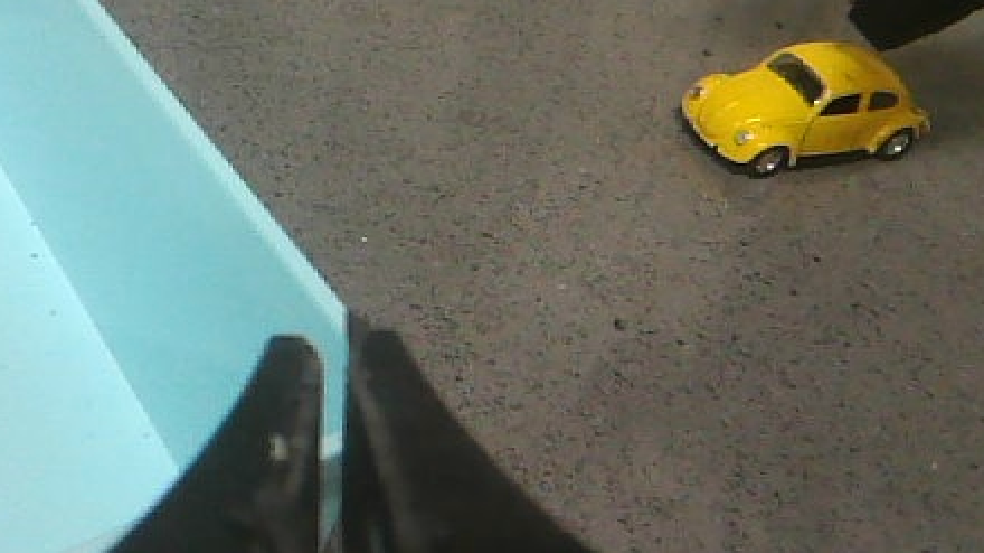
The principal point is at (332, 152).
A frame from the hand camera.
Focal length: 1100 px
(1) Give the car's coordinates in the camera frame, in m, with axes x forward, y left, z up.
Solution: 0.456, -0.203, 0.023
